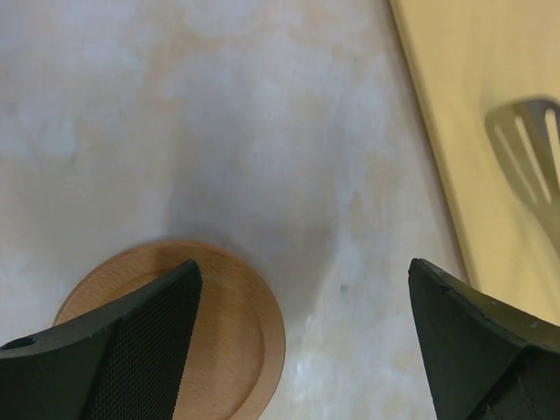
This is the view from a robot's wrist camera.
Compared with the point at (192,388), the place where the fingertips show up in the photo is higher.
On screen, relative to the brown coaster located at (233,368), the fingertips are higher.
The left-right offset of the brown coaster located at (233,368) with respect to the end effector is 29 millimetres left.
